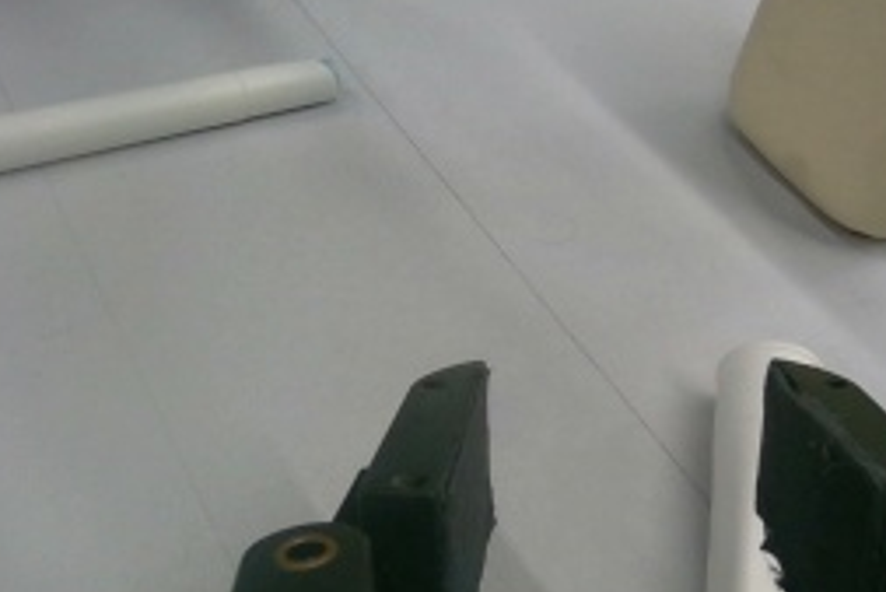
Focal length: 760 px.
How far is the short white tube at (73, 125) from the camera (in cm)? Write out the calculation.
Physical span: about 1.3 cm
Edge pixels: (68, 102), (80, 157)
Span in the image = sqrt((80 - 68)^2 + (157 - 102)^2) = 56 px
Depth = focal length * physical span / span in the image = 760 * 1.3 / 56 = 17.6 cm
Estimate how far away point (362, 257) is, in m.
0.192
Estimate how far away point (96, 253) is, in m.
0.176
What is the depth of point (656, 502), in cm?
16.7
